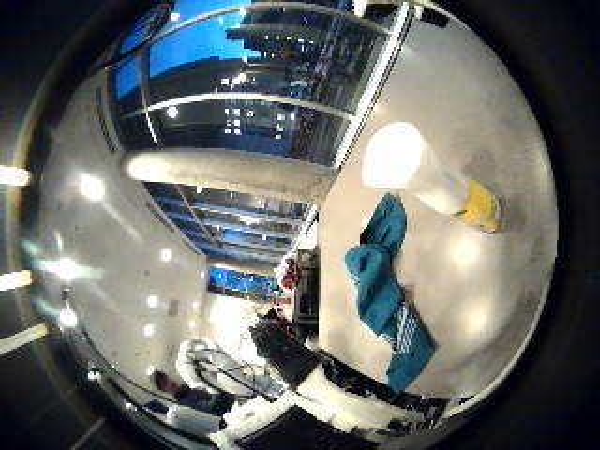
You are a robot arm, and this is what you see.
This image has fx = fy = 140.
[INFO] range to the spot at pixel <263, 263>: 634.2 centimeters
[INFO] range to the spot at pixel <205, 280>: 544.5 centimeters
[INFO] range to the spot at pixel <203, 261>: 553.8 centimeters
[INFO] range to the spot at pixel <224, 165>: 162.3 centimeters
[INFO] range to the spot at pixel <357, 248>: 38.5 centimeters
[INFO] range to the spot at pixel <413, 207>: 29.8 centimeters
